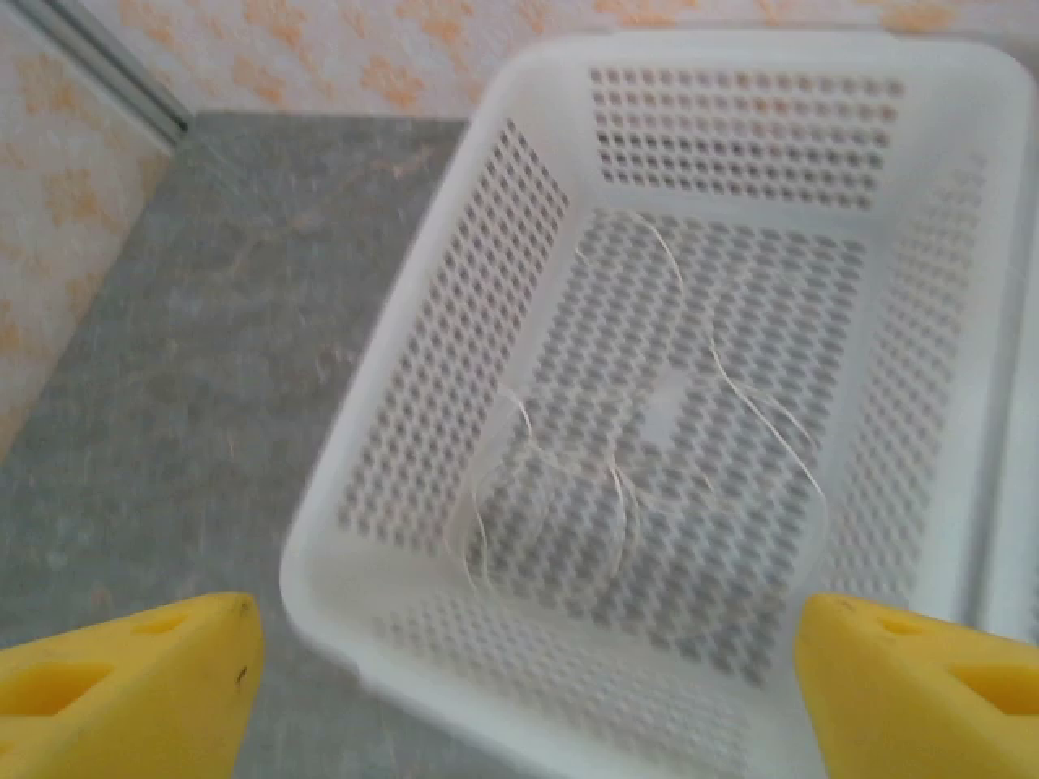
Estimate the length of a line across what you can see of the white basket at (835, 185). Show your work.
Actual size ≈ 26.8 cm
Edge pixels: (369, 349), (1000, 445)
Apparent size = √((1000 − 369)² + (445 − 349)²) = 638 px
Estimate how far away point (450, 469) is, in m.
0.367
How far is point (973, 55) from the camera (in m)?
0.283
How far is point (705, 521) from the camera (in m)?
0.339
